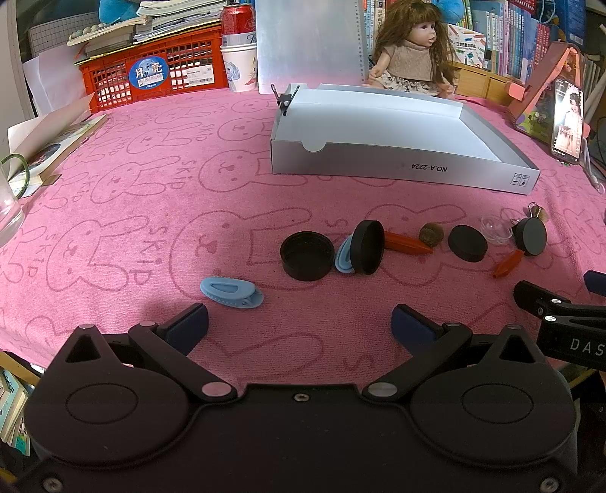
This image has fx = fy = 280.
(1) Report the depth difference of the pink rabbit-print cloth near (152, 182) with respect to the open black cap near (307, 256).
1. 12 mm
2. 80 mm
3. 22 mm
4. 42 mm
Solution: 2.
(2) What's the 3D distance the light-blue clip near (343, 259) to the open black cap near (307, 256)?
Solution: 23 mm
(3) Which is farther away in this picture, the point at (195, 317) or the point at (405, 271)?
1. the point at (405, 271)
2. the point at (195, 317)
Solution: 1.
